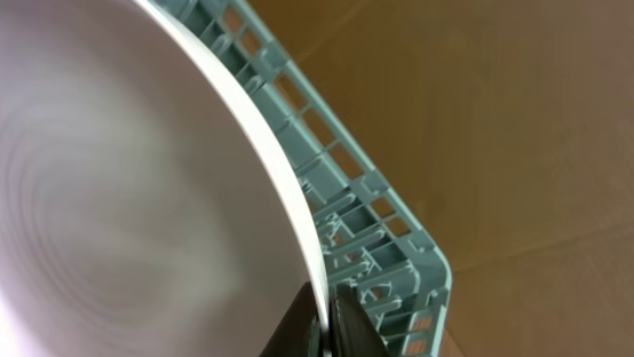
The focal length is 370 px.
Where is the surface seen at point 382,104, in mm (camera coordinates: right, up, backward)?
(84, 94, -468)

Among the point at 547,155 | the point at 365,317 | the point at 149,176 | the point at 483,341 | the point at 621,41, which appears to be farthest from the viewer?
the point at 483,341

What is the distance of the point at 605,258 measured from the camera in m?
0.41

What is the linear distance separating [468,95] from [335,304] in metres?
0.39

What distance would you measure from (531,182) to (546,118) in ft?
0.24

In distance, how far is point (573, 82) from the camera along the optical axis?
1.184 ft

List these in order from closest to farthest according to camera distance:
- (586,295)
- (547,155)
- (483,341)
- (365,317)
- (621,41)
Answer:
(365,317) → (621,41) → (547,155) → (586,295) → (483,341)

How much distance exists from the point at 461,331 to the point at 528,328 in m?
0.09

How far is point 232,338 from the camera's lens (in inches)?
5.34

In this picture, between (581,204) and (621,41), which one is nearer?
(621,41)

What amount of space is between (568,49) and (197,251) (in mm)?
395

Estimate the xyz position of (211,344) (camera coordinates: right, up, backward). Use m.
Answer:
(-0.039, -0.062, -0.140)

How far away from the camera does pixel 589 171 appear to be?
0.38 meters

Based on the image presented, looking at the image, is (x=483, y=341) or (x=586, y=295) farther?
(x=483, y=341)

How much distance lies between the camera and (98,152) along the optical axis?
129mm

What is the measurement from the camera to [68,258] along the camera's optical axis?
0.14 metres

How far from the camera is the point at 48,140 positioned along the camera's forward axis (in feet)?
0.43

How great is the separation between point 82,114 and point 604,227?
0.48 metres

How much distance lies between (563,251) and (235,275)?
0.43 m

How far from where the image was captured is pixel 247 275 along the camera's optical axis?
12.8 cm

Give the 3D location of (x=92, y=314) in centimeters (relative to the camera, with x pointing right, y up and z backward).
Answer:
(-8.9, -5.4, -14.9)

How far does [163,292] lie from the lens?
143mm

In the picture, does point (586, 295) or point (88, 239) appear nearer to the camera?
point (88, 239)
